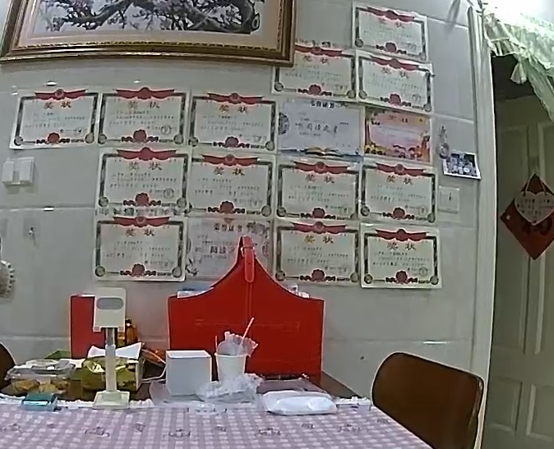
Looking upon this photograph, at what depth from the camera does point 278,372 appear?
51.62 inches

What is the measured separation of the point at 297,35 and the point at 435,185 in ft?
2.241

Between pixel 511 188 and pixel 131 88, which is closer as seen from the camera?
pixel 131 88

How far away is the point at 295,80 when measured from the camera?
1624 mm

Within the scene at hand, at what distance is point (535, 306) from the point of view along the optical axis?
2263mm

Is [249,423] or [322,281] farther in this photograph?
[322,281]

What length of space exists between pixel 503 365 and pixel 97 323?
2.143 meters

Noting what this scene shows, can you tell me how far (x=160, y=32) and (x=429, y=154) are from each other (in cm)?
97.6

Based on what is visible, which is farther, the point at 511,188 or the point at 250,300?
the point at 511,188

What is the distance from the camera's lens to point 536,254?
7.509 feet

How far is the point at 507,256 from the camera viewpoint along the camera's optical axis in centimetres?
243.1

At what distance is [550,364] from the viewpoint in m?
2.137

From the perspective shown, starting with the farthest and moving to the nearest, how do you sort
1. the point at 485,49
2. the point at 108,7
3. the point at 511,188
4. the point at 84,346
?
the point at 511,188 > the point at 485,49 > the point at 108,7 > the point at 84,346

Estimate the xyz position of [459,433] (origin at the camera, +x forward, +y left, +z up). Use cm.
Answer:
(87.4, -35.4, -39.3)

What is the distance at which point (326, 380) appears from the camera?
4.134ft

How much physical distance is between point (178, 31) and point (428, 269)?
1.135m

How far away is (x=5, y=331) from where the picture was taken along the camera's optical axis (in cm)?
139.4

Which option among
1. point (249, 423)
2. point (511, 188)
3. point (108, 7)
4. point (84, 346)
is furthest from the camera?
point (511, 188)

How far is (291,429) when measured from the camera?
82.6 centimetres

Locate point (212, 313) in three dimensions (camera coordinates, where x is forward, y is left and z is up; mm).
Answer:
(1306, 169, -229)

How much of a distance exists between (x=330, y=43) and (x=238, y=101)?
0.381 metres

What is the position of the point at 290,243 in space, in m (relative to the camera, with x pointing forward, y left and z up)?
(1.568, -0.042, -0.058)

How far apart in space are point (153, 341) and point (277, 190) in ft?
1.953
